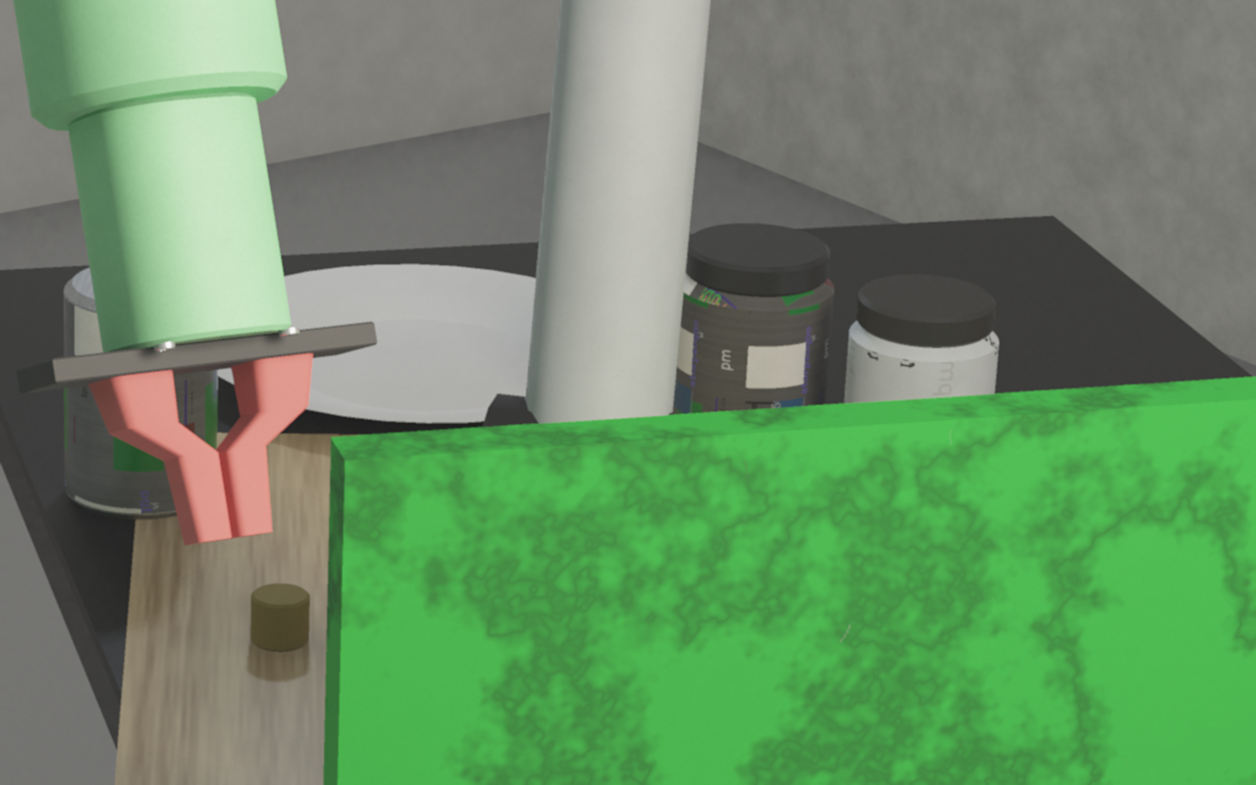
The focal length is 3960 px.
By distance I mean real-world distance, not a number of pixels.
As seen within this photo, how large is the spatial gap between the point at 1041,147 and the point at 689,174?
3451mm

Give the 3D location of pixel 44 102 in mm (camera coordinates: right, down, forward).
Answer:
(-140, -70, 954)

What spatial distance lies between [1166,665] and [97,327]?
2.321ft

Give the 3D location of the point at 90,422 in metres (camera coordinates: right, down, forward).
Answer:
(-0.258, 0.014, 1.900)

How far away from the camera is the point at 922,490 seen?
1.283 metres

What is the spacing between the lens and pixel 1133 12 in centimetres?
470.6

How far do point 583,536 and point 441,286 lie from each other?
973mm

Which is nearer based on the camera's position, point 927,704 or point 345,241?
point 927,704

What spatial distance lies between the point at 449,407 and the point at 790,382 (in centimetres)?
25.1

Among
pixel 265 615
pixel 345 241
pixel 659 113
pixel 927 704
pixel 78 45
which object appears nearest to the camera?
pixel 78 45

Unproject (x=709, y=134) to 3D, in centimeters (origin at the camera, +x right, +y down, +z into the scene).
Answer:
(11.1, -34.9, 537.3)

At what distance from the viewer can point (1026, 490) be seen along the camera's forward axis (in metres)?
1.295

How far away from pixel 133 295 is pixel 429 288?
126.4 cm

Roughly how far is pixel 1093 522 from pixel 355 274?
96.8 cm

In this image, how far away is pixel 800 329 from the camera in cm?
187.3

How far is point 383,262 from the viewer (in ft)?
7.522

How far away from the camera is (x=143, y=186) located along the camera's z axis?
3.112 feet

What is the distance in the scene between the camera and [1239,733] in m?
1.354

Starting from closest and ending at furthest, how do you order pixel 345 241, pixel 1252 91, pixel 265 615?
pixel 265 615 → pixel 1252 91 → pixel 345 241

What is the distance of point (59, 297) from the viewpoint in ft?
7.251

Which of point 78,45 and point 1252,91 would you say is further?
point 1252,91

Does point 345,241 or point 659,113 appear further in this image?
point 345,241

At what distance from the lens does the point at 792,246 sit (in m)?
1.891
